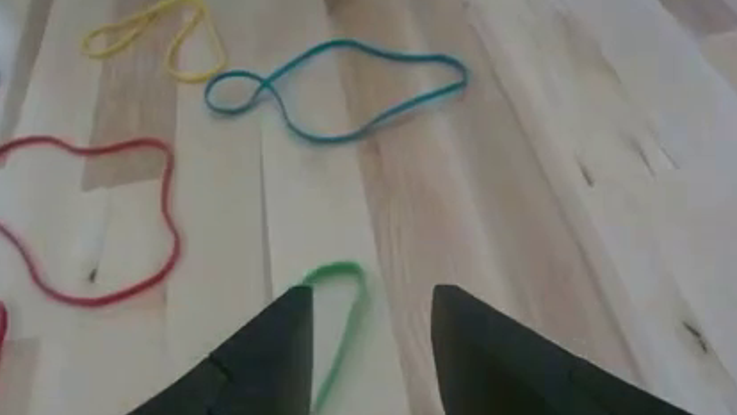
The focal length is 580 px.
depth reading for the spot at x=456, y=300: 10.1 centimeters
Distance (the spot at x=618, y=305, the spot at x=481, y=385): 15.4 centimeters
viewer distance to the spot at x=342, y=333: 21.7 centimeters
lens-to-spot at x=296, y=333 distance: 8.4 centimeters
the spot at x=137, y=180-the spot at x=618, y=305 closer to camera: The spot at x=618, y=305
distance between the spot at x=86, y=294 and the spot at x=137, y=180: 6.1 centimeters
